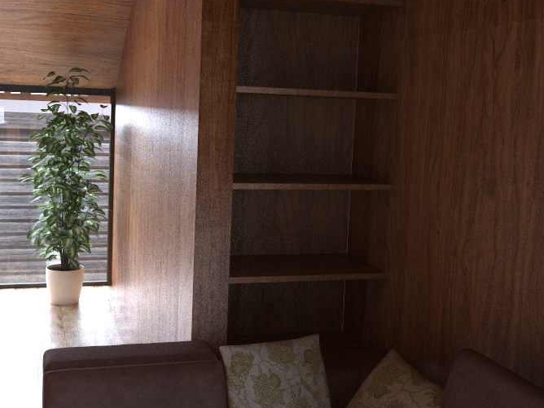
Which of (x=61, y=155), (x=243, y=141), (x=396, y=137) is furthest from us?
(x=61, y=155)

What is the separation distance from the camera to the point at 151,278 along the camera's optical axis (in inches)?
151

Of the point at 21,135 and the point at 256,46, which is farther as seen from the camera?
the point at 21,135

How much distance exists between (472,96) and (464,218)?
0.42 m

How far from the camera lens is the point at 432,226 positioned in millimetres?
2753

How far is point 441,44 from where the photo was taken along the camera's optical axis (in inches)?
105

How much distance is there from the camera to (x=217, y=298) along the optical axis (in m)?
2.87

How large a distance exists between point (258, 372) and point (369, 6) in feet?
5.03

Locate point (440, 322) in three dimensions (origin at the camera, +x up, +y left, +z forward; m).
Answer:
(-0.44, -0.62, 2.70)

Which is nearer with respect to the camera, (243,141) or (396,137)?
(396,137)

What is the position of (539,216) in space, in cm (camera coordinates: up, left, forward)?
(-4, -79, 218)

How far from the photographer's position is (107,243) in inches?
225

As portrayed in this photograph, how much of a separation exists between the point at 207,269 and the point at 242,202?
0.54 metres

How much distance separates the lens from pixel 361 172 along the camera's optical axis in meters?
3.33

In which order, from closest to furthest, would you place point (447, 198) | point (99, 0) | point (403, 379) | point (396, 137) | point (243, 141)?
point (403, 379) → point (447, 198) → point (396, 137) → point (243, 141) → point (99, 0)

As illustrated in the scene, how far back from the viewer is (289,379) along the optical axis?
2.58 m

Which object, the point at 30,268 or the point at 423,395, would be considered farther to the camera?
the point at 30,268

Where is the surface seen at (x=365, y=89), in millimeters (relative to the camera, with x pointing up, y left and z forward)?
(523, -424, 3289)

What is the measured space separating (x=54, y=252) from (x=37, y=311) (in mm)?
743

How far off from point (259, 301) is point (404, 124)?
42.2 inches

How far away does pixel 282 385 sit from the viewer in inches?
101

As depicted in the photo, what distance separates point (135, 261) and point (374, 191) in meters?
1.80

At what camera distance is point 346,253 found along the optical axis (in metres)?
3.47
